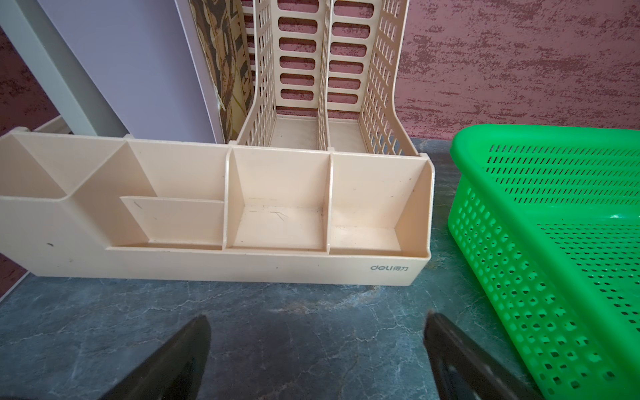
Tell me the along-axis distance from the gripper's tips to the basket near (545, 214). 0.183 meters.
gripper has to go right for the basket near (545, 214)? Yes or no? Yes.
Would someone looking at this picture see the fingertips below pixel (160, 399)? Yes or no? No.
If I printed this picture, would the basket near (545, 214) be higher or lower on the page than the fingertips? Higher.
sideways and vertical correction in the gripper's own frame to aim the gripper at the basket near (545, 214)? 0.290 meters right; 0.057 meters down.
